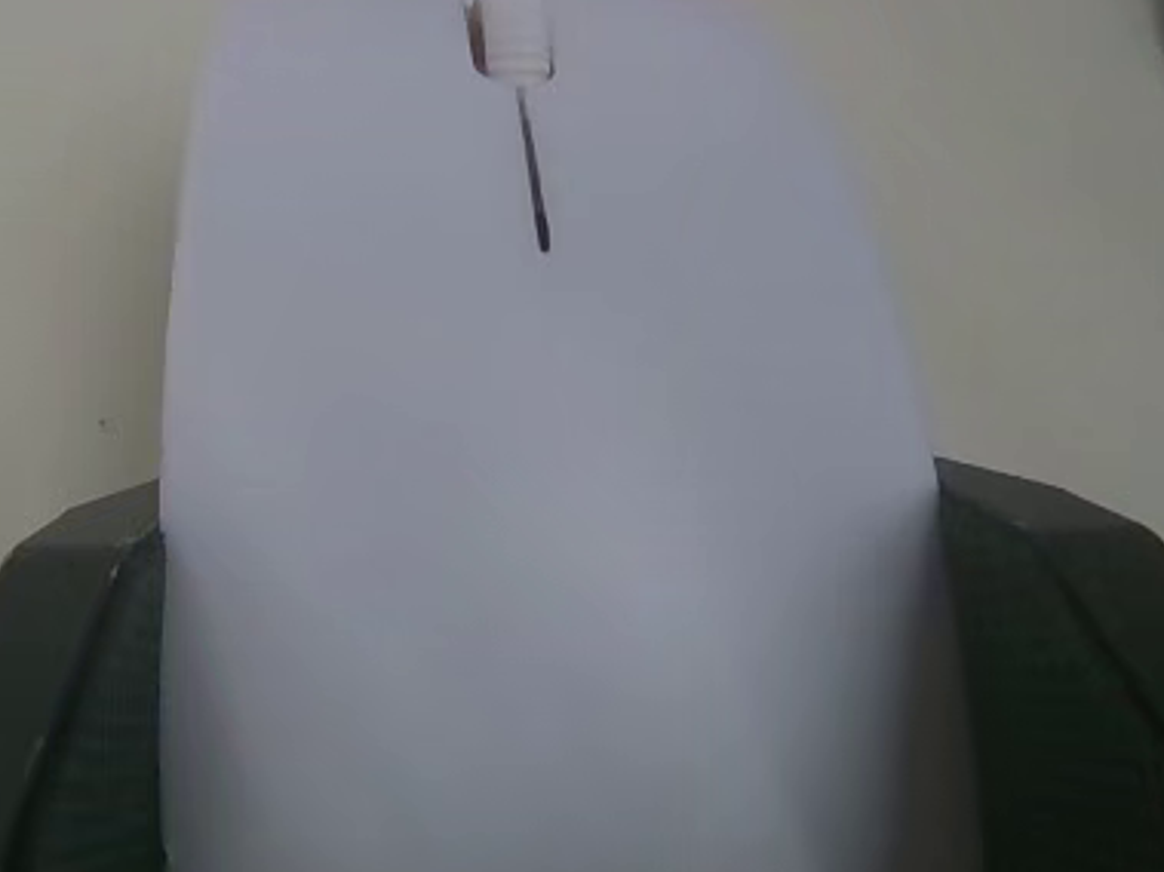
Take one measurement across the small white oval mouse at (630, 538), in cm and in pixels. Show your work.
Actual span ≈ 5.5 cm
Opposite edges: (167, 538), (935, 538)
Span in the image = 935 − 167 = 768 px
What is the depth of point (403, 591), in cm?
8.0
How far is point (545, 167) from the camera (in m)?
0.10
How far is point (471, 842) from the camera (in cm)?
7.4
